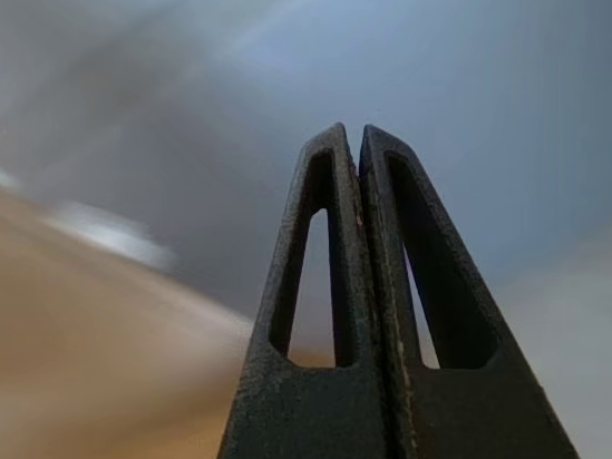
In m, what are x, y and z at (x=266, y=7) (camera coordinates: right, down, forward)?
(-0.032, -0.175, 0.557)

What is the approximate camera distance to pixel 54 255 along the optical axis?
819 mm

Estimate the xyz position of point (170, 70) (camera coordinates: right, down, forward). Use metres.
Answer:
(-0.110, -0.128, 0.570)

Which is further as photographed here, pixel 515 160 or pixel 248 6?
pixel 515 160

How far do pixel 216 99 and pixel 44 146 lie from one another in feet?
0.483

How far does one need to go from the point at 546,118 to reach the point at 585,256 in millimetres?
352

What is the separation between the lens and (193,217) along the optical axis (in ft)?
2.397

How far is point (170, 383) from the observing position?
46.13 inches

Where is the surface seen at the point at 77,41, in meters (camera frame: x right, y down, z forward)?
(-0.169, -0.139, 0.521)

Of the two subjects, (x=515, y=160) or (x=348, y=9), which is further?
(x=515, y=160)

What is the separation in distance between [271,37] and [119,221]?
23.7 cm

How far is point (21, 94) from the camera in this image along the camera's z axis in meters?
0.546

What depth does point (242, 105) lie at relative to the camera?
0.631 m

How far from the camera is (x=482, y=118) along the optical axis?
787 millimetres

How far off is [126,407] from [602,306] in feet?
2.457

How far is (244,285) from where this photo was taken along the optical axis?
0.868m

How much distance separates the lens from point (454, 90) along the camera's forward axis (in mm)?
733

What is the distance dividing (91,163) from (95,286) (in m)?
0.318

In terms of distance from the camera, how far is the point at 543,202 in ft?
3.285
